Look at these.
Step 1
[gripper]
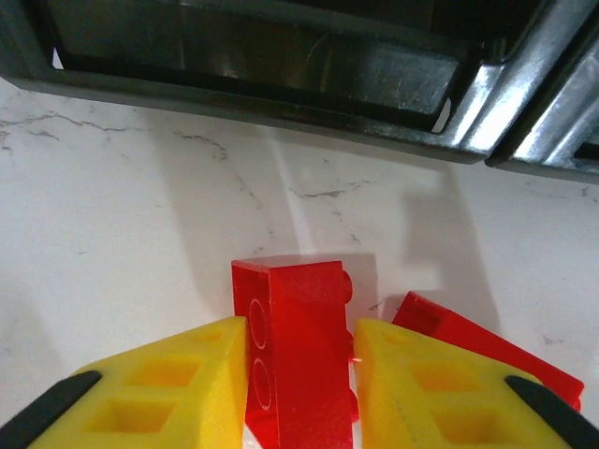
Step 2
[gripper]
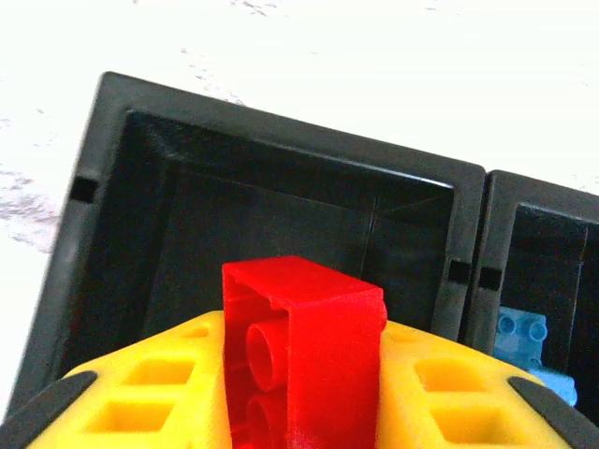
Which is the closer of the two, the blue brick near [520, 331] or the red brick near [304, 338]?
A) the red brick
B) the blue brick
A)
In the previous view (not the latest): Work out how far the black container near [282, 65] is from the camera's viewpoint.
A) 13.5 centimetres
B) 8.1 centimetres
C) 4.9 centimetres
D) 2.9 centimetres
B)
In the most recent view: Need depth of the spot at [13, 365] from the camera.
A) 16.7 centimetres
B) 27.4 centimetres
A)
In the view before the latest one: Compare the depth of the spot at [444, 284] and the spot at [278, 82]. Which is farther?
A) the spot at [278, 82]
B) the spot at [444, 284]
B)
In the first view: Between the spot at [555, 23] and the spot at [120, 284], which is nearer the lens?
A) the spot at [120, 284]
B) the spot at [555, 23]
B)
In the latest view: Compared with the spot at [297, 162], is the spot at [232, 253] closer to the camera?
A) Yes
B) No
B)
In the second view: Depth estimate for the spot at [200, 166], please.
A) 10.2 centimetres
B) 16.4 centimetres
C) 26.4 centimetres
B)
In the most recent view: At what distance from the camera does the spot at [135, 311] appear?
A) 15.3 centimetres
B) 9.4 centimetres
A)
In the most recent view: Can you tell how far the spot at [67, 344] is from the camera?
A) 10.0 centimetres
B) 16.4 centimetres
A)
